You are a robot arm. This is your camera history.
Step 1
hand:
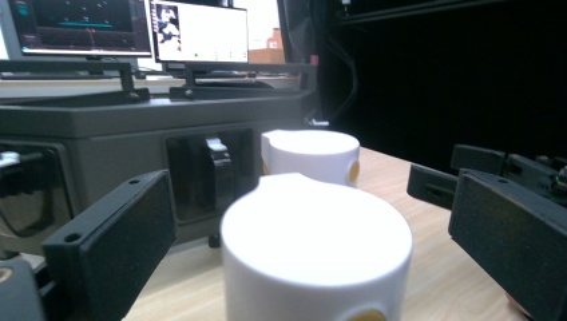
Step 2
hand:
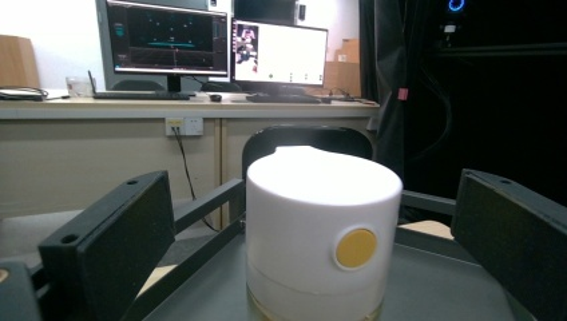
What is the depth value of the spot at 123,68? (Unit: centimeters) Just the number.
155
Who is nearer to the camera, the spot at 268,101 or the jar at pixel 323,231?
jar at pixel 323,231
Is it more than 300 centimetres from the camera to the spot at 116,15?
no
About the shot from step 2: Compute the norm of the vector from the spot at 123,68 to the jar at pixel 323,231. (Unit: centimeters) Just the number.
176
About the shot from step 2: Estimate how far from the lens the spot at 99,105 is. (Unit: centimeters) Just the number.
124
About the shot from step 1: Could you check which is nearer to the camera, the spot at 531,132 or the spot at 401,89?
spot at 531,132
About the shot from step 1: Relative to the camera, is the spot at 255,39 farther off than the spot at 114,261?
yes
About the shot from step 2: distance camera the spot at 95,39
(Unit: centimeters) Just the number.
289
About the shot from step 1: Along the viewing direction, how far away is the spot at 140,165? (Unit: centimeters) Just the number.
21
